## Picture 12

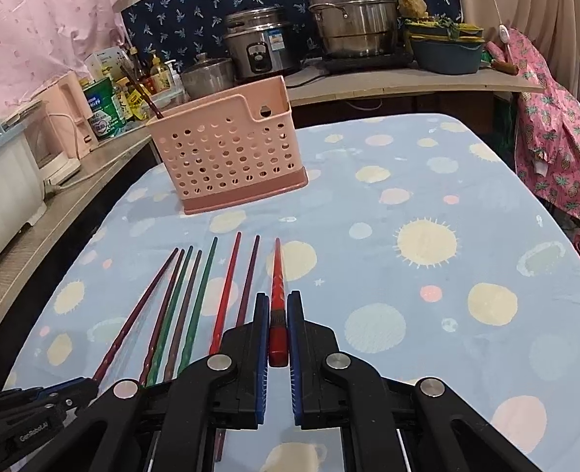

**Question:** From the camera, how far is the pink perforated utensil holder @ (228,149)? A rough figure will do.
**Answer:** around 370mm

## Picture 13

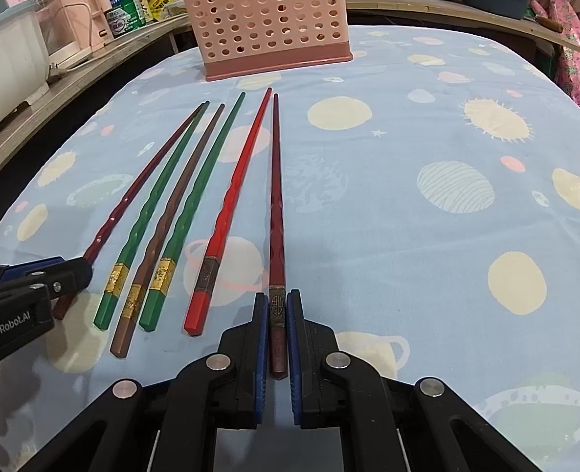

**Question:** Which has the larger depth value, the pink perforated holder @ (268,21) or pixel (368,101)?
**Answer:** the pink perforated holder @ (268,21)

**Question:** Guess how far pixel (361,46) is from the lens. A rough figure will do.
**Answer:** around 351mm

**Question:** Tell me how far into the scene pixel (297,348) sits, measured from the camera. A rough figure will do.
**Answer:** around 83mm

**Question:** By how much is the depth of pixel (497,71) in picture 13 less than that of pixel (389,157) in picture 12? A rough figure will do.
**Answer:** 156mm

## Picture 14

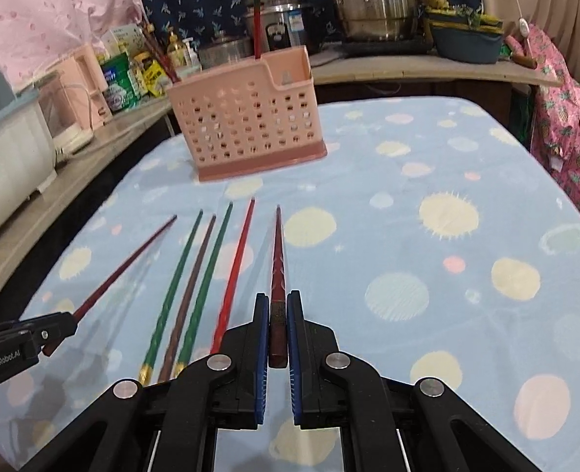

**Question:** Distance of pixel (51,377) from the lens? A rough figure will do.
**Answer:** around 205mm

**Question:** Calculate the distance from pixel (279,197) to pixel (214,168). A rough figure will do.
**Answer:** around 125mm

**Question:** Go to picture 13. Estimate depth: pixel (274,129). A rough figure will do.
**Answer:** around 222mm

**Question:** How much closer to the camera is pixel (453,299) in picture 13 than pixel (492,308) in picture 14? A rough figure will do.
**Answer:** 66mm

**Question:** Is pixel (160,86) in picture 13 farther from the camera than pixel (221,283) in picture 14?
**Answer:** yes

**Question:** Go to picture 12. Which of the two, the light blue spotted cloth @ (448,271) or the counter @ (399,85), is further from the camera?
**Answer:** the counter

